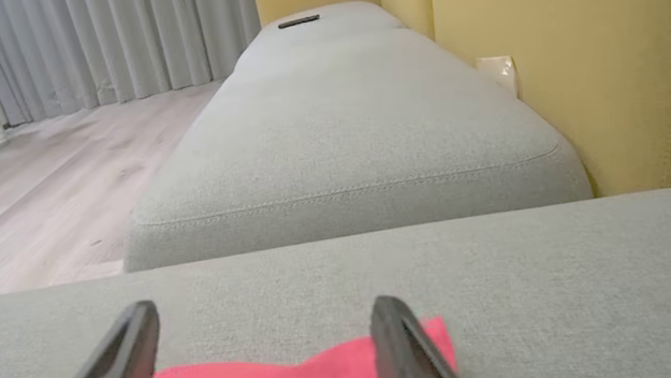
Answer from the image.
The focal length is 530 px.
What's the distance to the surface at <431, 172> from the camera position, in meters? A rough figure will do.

Somewhere near 0.61 meters.

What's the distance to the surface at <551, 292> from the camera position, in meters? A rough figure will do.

Somewhere near 0.30 meters.

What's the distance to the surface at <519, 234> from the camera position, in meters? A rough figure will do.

Somewhere near 0.38 meters.

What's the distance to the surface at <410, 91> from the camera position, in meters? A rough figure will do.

Somewhere near 0.83 meters.

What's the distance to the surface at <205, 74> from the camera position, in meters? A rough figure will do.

Somewhere near 3.76 meters.

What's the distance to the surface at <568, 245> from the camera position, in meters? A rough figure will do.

Somewhere near 0.35 meters.

